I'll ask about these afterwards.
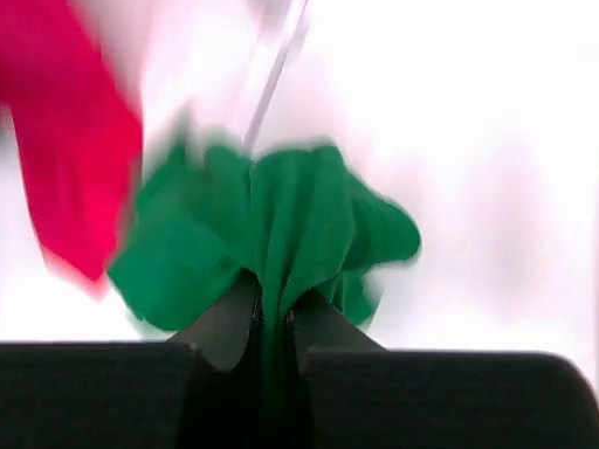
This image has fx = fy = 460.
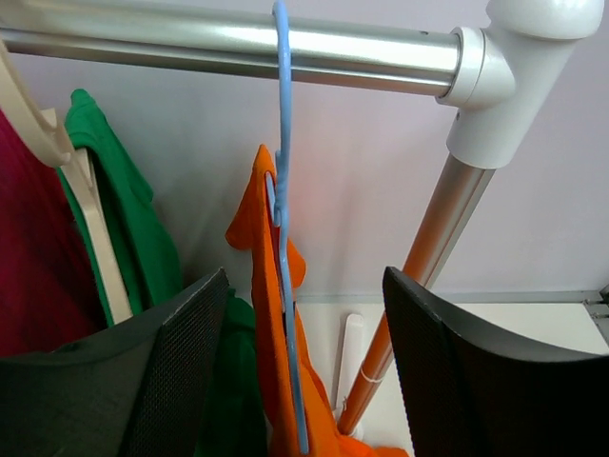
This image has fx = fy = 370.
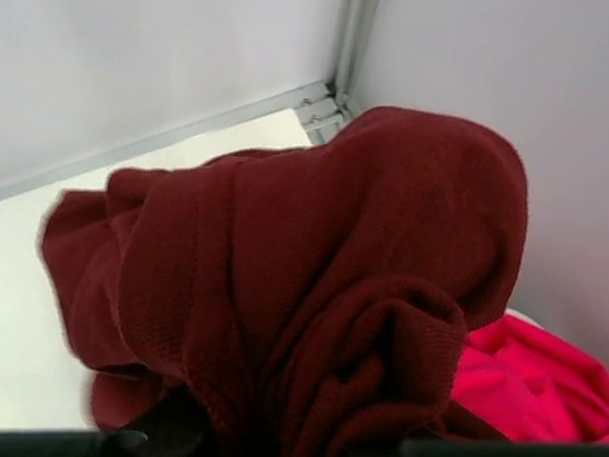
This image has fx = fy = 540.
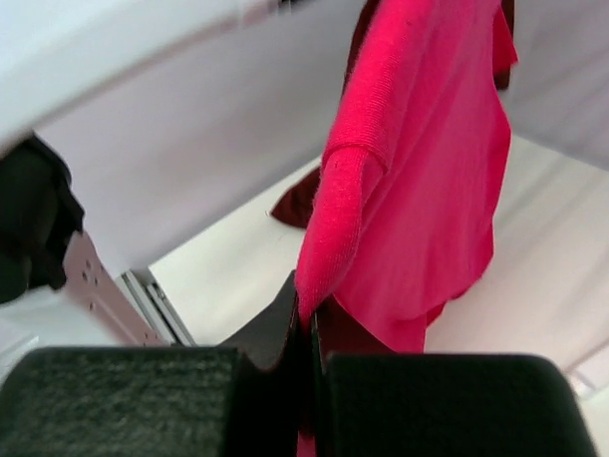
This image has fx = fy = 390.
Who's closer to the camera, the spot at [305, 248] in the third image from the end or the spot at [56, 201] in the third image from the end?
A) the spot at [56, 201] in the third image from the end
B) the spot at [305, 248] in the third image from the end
A
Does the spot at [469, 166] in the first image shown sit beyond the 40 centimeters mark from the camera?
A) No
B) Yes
B
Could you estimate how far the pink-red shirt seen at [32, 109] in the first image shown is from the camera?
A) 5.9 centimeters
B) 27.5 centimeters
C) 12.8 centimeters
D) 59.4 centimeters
D
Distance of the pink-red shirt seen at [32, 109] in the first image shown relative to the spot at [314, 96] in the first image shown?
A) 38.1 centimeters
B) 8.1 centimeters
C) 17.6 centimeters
A
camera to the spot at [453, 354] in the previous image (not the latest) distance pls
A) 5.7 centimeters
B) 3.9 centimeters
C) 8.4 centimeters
C
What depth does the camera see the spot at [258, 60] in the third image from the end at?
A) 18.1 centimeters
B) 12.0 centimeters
B
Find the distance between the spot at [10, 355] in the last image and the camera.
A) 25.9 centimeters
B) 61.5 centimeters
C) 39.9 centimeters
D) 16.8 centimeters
B
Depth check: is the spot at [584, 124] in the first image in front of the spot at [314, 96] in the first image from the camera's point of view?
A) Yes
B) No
A
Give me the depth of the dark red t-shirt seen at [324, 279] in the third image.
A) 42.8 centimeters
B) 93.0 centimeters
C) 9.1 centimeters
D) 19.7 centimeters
C
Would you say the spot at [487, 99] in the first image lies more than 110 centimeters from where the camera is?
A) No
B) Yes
A
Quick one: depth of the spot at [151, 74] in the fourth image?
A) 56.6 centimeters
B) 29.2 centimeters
A
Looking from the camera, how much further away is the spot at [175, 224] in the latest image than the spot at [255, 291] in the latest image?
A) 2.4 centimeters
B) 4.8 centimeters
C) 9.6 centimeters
C
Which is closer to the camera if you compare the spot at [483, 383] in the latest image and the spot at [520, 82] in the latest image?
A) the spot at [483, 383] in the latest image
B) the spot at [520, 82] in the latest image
A
